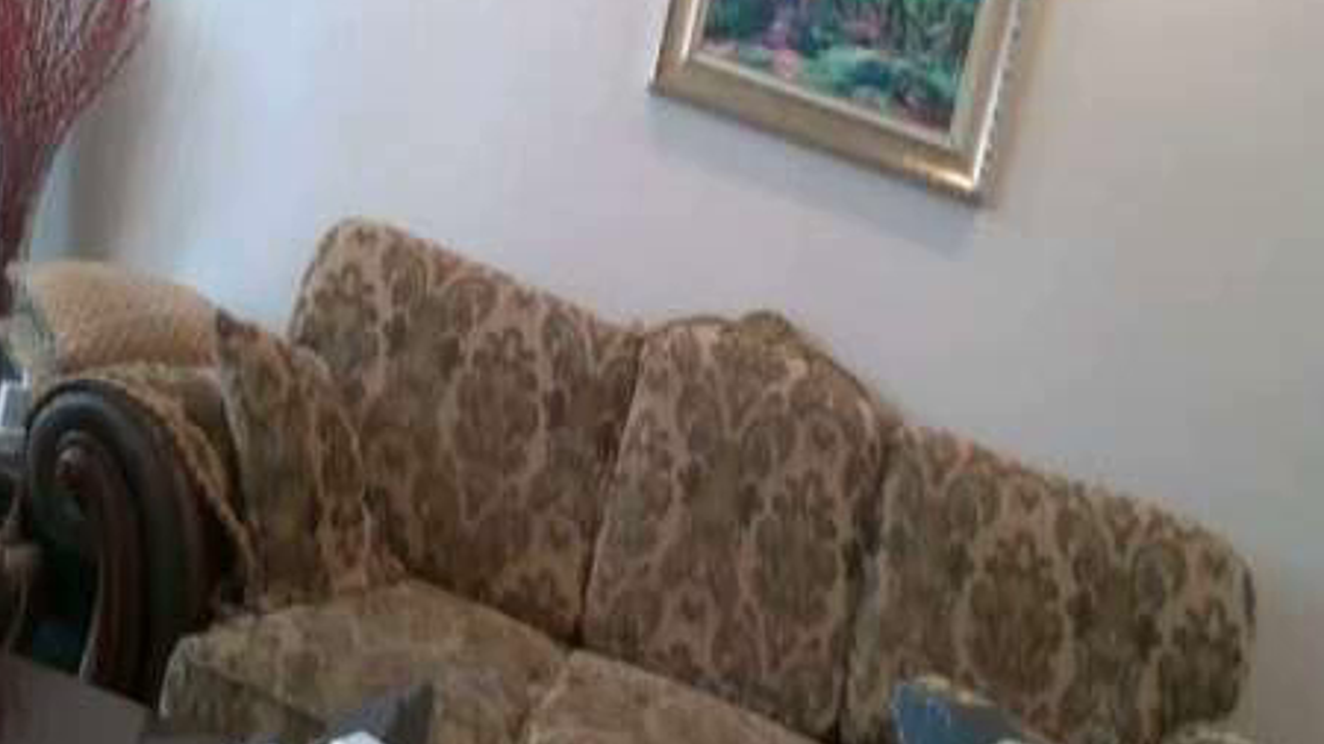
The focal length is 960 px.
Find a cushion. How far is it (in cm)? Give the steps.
Pixel: (745, 489)
Opposite edges: (610, 498), (863, 542)
Span in pixels = √((863 − 610)² + (542 − 498)²) = 257 px
Real span ≈ 52.6 cm
Depth = focal length × real span / span in pixels = 960 × 52.6 / 257 = 196.5 cm
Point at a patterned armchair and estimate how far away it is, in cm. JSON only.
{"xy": [660, 554], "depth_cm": 197.7}
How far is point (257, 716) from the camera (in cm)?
141.1
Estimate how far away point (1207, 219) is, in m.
2.179
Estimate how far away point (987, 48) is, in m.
2.204
